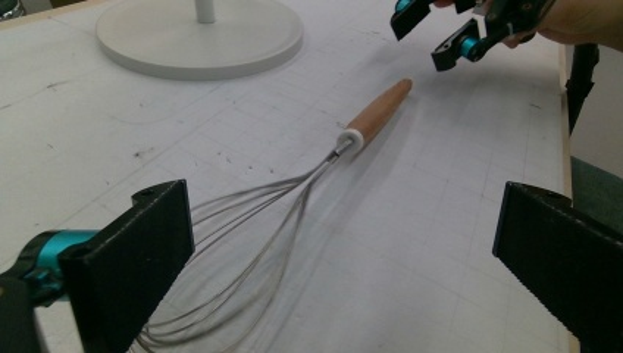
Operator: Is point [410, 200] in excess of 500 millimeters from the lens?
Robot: Nope.
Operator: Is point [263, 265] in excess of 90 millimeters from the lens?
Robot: Yep.
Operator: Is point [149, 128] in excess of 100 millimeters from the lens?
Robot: Yep.
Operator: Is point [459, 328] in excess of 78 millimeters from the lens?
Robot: Yep.
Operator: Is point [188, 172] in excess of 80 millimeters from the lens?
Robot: Yep.
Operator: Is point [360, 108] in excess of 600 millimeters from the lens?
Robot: Nope.
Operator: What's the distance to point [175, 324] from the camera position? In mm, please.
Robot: 140 millimeters.
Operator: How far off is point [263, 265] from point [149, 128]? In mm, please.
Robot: 140 millimeters.
